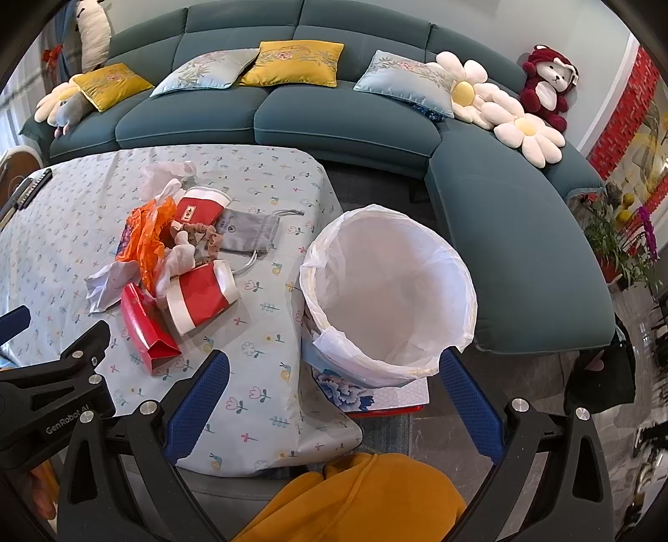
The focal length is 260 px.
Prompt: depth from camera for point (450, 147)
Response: The camera is separated from point (450, 147) by 79.2 centimetres.

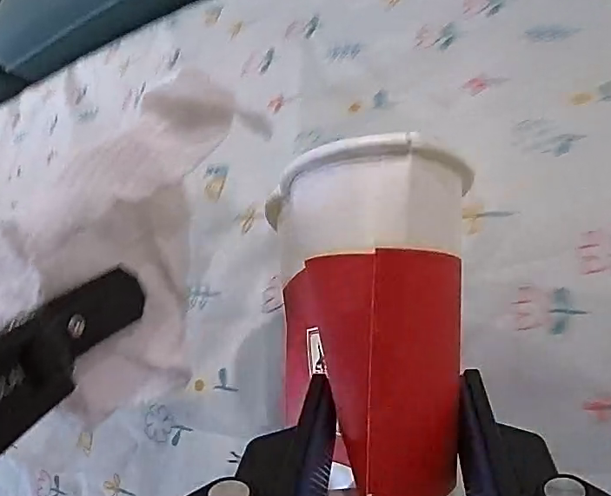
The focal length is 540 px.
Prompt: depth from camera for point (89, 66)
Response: The camera is separated from point (89, 66) by 37.9 centimetres.

